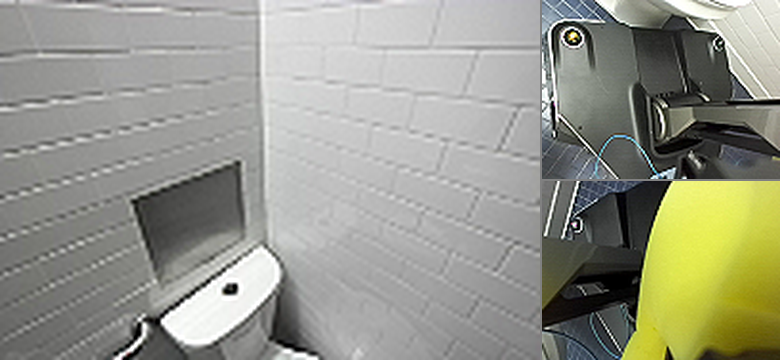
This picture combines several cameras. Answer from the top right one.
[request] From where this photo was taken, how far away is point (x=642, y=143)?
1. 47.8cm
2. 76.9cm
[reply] 1.
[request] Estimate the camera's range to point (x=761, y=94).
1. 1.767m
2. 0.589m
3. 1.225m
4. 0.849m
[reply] 3.
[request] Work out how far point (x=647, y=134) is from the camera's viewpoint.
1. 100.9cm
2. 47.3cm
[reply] 2.
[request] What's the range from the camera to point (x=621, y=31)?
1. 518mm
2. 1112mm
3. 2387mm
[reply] 1.
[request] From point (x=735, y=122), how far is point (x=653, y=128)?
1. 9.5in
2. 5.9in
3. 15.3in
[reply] 1.
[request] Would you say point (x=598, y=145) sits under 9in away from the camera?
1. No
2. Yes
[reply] 1.
